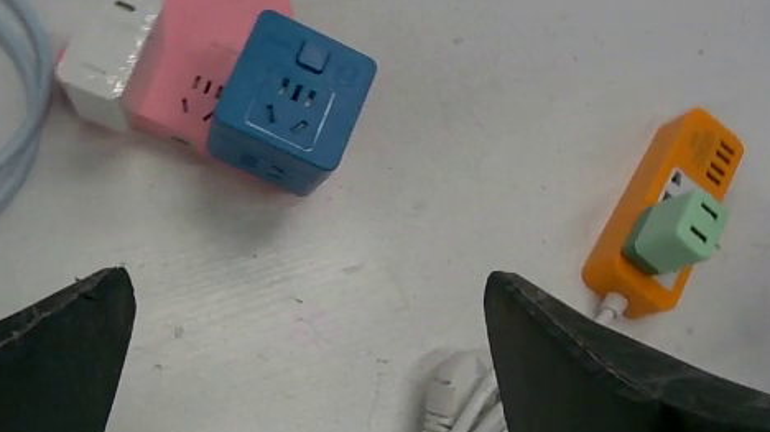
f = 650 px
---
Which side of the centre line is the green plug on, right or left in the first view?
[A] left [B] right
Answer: [B] right
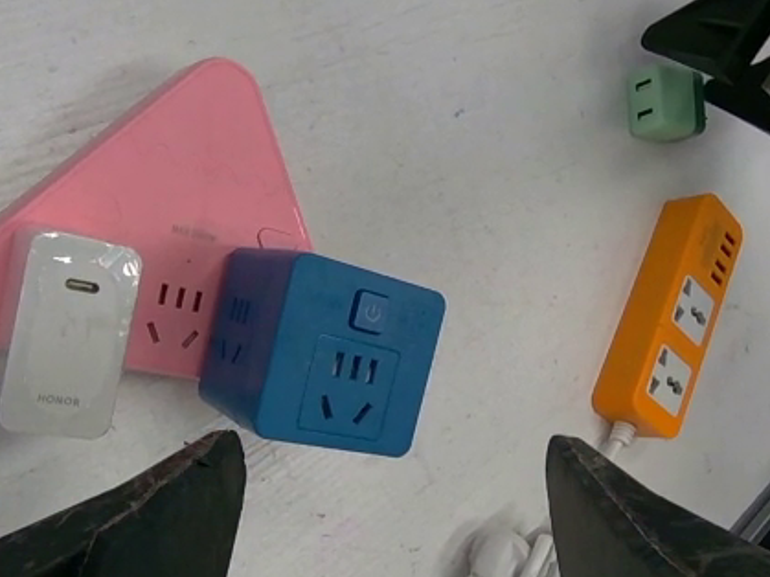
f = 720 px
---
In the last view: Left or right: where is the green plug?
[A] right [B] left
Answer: [A] right
